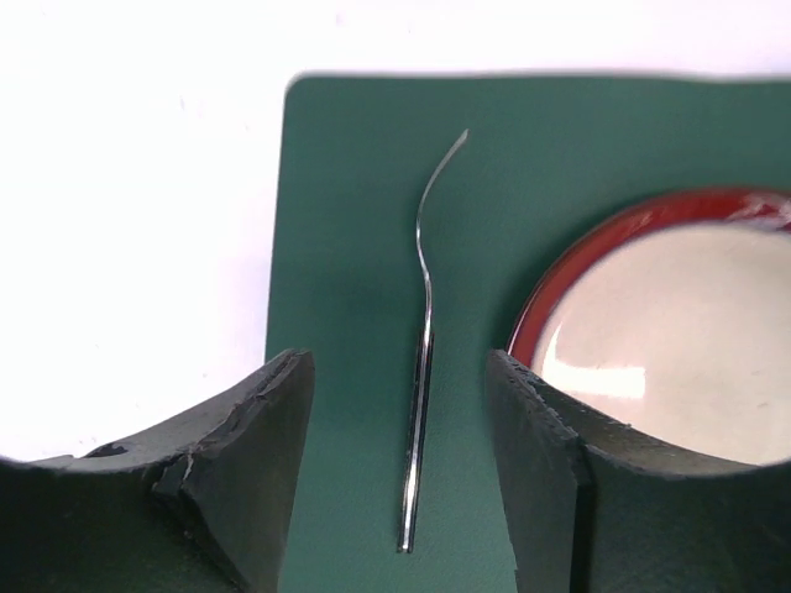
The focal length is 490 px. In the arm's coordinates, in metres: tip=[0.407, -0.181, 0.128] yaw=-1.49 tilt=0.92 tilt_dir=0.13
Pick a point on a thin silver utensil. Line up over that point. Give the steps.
Thin silver utensil: at (427, 339)
Where the gripper would land: (412, 344)
Gap right in the image: about 0.007 m
Gap up in the image: about 0.002 m
Image right, in the arm's axes = (cos(yaw), sin(yaw)) = (cos(-1.49), sin(-1.49)) = (0.081, -0.997)
Image up, in the arm's axes = (-sin(yaw), cos(yaw)) = (0.997, 0.081)
Move = gap right * image right + gap up * image up = 0.007 * (0.081, -0.997) + 0.002 * (0.997, 0.081) = (0.003, -0.007) m
Goal = tip + move = (0.407, -0.181) + (0.003, -0.007) = (0.410, -0.188) m
Distance to move = sqrt(0.003^2 + (-0.007)^2) = 0.008 m
Lined up to begin with (within 0.02 m)? 0.008 < 0.02, so yes
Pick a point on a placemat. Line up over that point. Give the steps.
Placemat: at (559, 153)
Where the gripper would land: (412, 344)
Gap right in the image: about 0.076 m
Gap up in the image: about 0.099 m
Image right, in the arm's axes = (cos(yaw), sin(yaw)) = (cos(-1.49), sin(-1.49)) = (0.081, -0.997)
Image up, in the arm's axes = (-sin(yaw), cos(yaw)) = (0.997, 0.081)
Move = gap right * image right + gap up * image up = 0.076 * (0.081, -0.997) + 0.099 * (0.997, 0.081) = (0.105, -0.068) m
Goal = tip + move = (0.407, -0.181) + (0.105, -0.068) = (0.512, -0.249) m
Distance to move = sqrt(0.105^2 + (-0.068)^2) = 0.125 m
Lined up to begin with (within 0.02 m)? 0.125 >= 0.02, so no
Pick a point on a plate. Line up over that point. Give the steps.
Plate: at (658, 321)
Where the gripper would land: (412, 344)
Gap right in the image: about 0.120 m
Gap up in the image: about 0.012 m
Image right, in the arm's axes = (cos(yaw), sin(yaw)) = (cos(-1.49), sin(-1.49)) = (0.081, -0.997)
Image up, in the arm's axes = (-sin(yaw), cos(yaw)) = (0.997, 0.081)
Move = gap right * image right + gap up * image up = 0.120 * (0.081, -0.997) + 0.012 * (0.997, 0.081) = (0.022, -0.119) m
Goal = tip + move = (0.407, -0.181) + (0.022, -0.119) = (0.429, -0.300) m
Distance to move = sqrt(0.022^2 + (-0.119)^2) = 0.121 m
Lined up to begin with (within 0.02 m)? 0.121 >= 0.02, so no
